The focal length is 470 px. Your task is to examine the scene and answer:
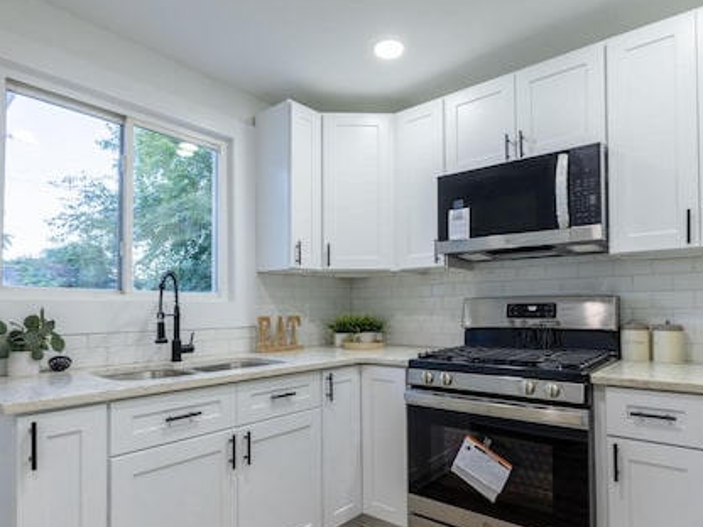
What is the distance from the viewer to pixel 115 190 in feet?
7.99

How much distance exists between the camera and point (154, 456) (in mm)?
1587

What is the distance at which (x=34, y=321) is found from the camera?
1.84 metres

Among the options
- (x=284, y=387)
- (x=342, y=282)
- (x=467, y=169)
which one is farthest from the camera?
(x=342, y=282)

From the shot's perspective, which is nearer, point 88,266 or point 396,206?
point 88,266

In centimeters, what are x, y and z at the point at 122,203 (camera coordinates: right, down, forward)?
(-115, -29, 243)

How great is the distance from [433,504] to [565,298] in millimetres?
1192

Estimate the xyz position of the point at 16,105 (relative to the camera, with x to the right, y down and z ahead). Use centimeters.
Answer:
(-144, -67, 212)

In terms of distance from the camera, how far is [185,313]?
8.19ft

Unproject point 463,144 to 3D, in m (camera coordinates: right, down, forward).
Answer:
(0.61, -0.63, 2.56)

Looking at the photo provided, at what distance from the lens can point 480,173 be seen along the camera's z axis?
2.38m

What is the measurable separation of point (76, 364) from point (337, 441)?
4.07 ft

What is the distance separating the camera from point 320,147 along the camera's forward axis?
2.88m

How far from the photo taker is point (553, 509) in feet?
5.54

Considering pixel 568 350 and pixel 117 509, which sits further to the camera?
pixel 568 350

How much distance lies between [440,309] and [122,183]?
1921 millimetres

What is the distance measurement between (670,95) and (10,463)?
2675mm

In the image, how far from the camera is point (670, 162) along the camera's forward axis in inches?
75.8

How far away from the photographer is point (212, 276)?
2.78m

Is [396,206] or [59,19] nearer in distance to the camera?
[59,19]

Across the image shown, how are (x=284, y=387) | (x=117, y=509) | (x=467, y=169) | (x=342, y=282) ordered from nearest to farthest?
(x=117, y=509)
(x=284, y=387)
(x=467, y=169)
(x=342, y=282)

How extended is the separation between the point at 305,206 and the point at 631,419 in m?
1.94

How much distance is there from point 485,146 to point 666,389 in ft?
4.72
